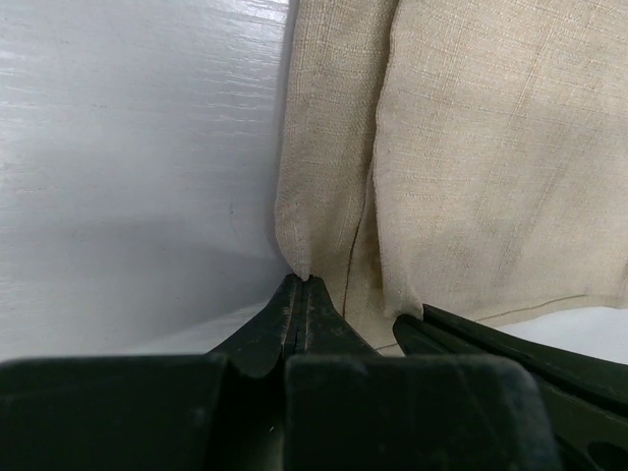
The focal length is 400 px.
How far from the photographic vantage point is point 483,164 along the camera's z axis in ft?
0.53

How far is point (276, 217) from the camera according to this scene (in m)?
0.13

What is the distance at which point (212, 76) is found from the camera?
10.7 cm

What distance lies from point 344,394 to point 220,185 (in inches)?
3.90

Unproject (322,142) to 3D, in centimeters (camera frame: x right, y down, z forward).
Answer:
(0.3, -3.0, 12.9)

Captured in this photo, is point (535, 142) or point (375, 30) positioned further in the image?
point (535, 142)

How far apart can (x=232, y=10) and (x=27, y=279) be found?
9.1cm

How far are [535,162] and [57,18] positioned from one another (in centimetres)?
17.8

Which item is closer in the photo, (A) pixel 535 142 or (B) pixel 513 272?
(A) pixel 535 142

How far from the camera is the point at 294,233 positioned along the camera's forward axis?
0.14 metres

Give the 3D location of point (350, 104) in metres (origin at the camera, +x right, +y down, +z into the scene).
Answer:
(0.012, -0.042, 0.127)

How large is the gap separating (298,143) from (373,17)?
0.141 feet

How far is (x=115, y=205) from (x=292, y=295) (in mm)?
56

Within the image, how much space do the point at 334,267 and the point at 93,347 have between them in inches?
3.41

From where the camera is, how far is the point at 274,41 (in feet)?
0.36

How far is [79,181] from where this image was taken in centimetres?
10.5

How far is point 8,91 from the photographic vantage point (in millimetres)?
90

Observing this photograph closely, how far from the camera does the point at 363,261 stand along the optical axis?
158 millimetres

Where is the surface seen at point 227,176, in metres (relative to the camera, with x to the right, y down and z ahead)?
(-0.026, -0.018, 0.121)

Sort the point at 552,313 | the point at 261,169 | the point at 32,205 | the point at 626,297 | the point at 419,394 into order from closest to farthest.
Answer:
the point at 419,394 < the point at 32,205 < the point at 261,169 < the point at 552,313 < the point at 626,297

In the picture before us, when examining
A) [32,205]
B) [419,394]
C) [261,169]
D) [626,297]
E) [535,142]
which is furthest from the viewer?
[626,297]

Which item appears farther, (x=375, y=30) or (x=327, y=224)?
(x=327, y=224)

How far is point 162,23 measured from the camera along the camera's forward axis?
0.10m
